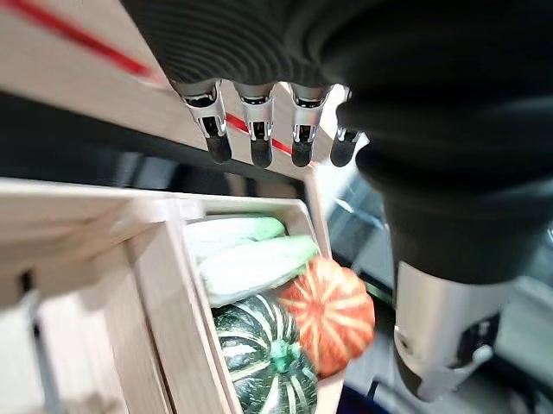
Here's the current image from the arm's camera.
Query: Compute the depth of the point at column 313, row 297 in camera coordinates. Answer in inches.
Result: I'd say 20.2 inches.
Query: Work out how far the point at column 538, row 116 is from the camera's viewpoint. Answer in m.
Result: Approximately 0.043 meters.
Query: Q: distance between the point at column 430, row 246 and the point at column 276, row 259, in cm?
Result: Close to 38.7 centimeters.
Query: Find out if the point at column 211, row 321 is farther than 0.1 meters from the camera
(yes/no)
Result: Yes
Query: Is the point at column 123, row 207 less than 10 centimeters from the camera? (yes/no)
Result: No
